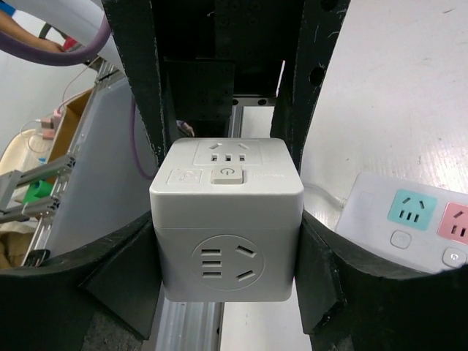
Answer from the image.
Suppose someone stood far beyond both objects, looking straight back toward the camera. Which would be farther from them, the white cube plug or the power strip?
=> the white cube plug
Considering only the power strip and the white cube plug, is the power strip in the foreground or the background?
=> the background
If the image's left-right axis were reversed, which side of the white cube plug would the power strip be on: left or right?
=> left
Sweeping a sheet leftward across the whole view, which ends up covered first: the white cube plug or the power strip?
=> the power strip
